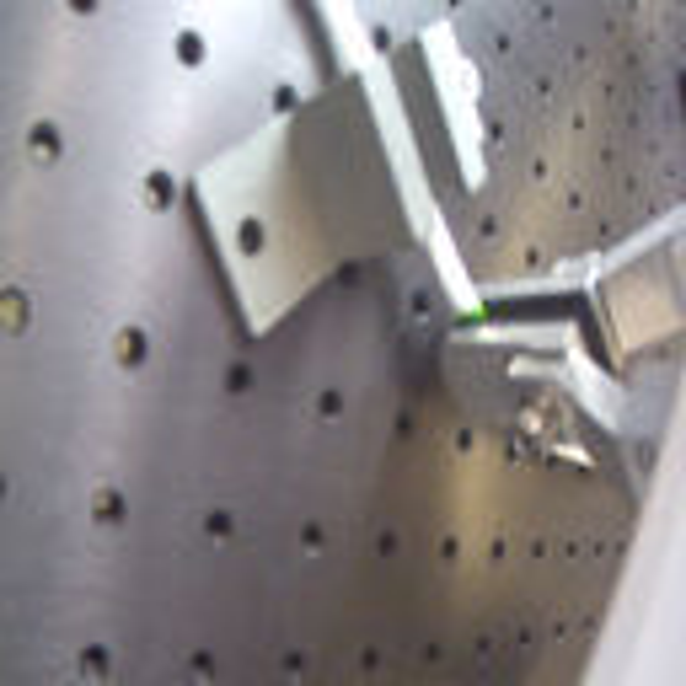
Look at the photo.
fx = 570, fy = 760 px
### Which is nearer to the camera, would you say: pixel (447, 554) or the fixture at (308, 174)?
fixture at (308, 174)

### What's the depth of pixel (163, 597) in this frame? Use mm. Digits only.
111

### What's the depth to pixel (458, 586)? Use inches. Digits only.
7

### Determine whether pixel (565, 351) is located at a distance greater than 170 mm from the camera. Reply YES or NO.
NO.

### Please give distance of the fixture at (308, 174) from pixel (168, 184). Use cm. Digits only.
3

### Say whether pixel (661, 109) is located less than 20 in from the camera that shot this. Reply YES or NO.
YES.

